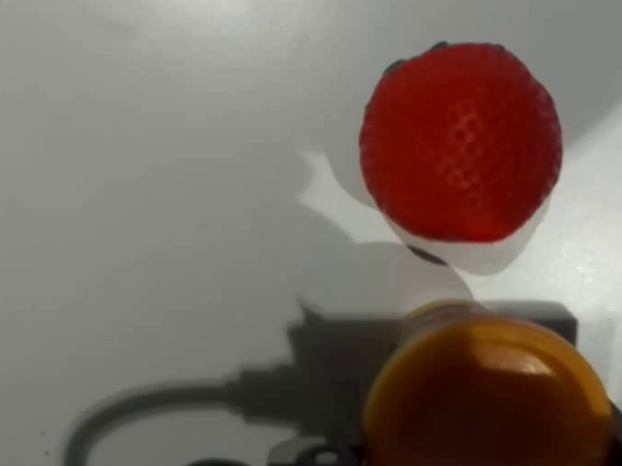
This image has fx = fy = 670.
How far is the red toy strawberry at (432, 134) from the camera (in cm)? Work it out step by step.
Actual size ≈ 4.4 cm
Edge pixels: (367, 104), (551, 191)
Size in the image = √((551 - 367)² + (191 - 104)²) = 204 px
Depth = focal length · actual size / size in the image = 670 · 4.4 / 204 = 14.5 cm
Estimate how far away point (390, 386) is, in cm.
14.6
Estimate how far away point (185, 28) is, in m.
0.17
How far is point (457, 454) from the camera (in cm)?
14.6
